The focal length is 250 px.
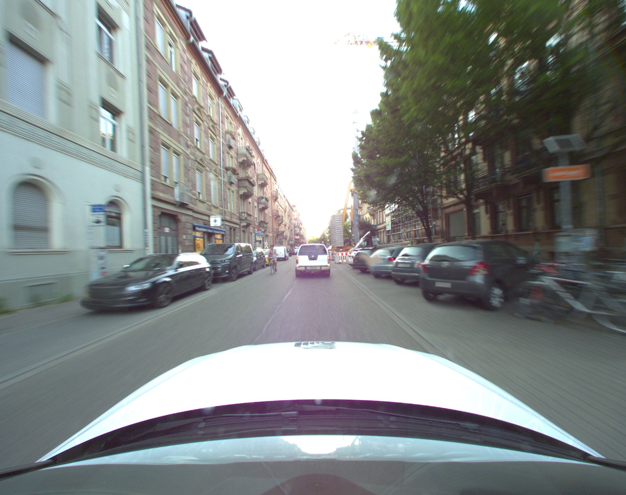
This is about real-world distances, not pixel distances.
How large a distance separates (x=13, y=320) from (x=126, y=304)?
7.96 ft

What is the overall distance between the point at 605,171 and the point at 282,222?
48.6 m

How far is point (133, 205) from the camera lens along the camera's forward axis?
11.1 metres

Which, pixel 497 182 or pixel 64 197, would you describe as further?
pixel 497 182

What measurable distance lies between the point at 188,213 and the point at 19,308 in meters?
9.74

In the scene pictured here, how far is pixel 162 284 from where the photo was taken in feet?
21.8

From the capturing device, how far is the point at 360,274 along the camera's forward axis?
13.4 meters

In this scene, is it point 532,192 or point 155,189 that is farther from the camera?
point 532,192

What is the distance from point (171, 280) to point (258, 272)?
9.46m

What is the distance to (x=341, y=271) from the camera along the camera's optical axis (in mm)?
16387

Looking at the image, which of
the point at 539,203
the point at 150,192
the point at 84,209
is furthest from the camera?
the point at 539,203

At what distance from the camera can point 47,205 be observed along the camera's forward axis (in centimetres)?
775

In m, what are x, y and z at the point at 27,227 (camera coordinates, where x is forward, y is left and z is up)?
(7.21, 8.24, 0.57)

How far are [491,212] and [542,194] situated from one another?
3.87m

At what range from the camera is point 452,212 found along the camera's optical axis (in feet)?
72.6

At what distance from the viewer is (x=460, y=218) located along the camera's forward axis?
23008 millimetres

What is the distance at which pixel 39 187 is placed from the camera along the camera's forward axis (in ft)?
24.7

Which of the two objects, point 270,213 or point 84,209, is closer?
point 84,209

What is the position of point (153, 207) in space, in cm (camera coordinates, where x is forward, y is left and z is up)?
(1225, 781, 195)

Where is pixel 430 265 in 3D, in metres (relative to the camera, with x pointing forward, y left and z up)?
(6.25, -2.89, -0.43)

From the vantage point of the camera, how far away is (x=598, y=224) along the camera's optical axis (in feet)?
35.1

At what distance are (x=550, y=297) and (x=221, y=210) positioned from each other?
21429 millimetres

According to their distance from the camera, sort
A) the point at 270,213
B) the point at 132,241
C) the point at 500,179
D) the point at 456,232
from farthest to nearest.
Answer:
the point at 270,213 > the point at 456,232 > the point at 500,179 > the point at 132,241
